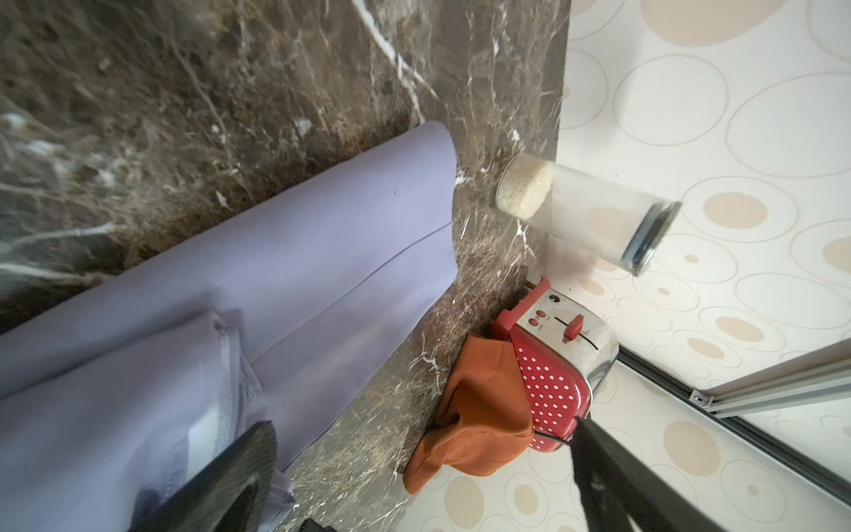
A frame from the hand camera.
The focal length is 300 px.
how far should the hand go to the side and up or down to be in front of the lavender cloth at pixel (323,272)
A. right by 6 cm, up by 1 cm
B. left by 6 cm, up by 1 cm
B
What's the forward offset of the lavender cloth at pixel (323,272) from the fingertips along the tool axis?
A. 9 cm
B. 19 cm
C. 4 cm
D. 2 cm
A
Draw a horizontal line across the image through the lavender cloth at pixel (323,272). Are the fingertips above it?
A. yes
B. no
B
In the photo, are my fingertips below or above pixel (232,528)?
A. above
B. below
A
